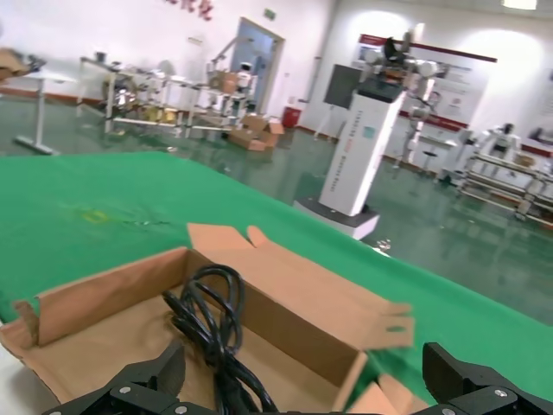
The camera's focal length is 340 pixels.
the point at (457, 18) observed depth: 5.74 meters.
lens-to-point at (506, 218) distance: 4.97 meters.
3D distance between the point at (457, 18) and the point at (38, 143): 6.49 meters.
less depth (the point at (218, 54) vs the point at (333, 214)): The point at (333, 214).
